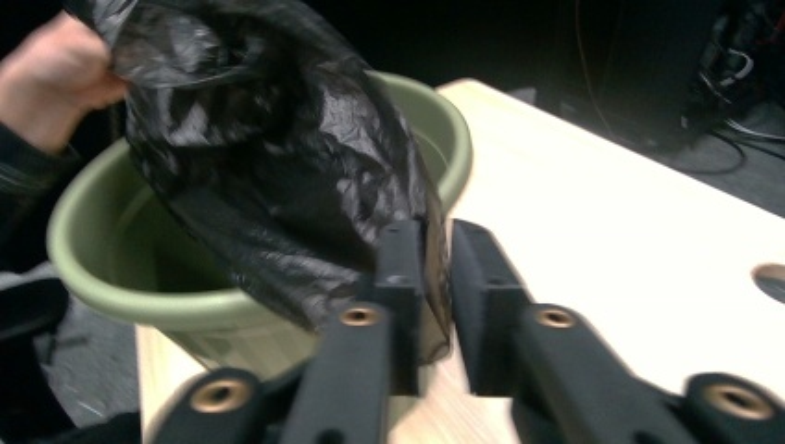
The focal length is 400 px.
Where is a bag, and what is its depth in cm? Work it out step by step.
Pixel: (269, 158)
Endpoints: (189, 230), (378, 88)
Size in the image = √((378 - 189)² + (230 - 88)²) = 236 px
Real size ≈ 8.7 cm
Depth = focal length × real size / size in the image = 400 × 8.7 / 236 = 14.7 cm
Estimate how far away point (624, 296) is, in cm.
35.2
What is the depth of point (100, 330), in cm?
123.3
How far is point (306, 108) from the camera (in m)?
0.144
